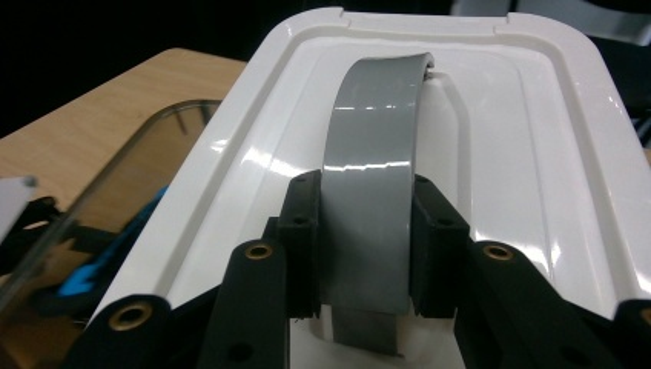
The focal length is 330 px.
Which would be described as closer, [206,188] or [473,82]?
[206,188]

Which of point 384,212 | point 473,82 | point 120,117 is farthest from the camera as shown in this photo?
point 120,117

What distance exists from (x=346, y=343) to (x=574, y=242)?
2.96 inches

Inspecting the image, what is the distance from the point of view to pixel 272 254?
0.067m

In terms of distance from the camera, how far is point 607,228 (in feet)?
0.325

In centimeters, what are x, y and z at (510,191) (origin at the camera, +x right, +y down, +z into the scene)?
(6.8, 0.3, 12.3)

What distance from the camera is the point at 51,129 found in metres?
0.476

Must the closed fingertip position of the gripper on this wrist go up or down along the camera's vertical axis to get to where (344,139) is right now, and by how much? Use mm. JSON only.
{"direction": "up", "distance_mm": 20}

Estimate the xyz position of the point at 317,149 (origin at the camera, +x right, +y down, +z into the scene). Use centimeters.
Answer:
(-0.4, -1.6, 15.7)

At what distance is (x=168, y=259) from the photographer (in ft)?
0.344

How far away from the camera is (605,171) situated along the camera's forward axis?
0.111 meters

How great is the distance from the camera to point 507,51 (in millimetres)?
187

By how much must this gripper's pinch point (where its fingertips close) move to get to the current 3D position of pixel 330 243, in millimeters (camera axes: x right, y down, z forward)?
(-7, 10, -22)

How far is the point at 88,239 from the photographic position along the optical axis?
25.4cm

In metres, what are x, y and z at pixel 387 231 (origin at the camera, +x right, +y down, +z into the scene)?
(0.016, 0.012, 0.086)

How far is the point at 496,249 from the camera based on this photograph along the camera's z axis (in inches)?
2.76

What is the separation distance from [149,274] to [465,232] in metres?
0.090

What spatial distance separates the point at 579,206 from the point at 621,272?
0.027 meters

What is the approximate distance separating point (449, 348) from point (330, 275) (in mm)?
37

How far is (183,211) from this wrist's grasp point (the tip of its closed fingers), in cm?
6.2

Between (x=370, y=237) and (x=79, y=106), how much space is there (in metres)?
0.602

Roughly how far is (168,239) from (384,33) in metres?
0.167

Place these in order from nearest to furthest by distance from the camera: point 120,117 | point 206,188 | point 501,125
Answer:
1. point 206,188
2. point 501,125
3. point 120,117

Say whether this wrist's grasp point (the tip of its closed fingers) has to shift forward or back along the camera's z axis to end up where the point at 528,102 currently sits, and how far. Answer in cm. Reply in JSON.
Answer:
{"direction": "forward", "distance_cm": 5.0}

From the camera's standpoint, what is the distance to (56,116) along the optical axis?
50.2cm

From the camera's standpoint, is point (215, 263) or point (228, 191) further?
point (228, 191)
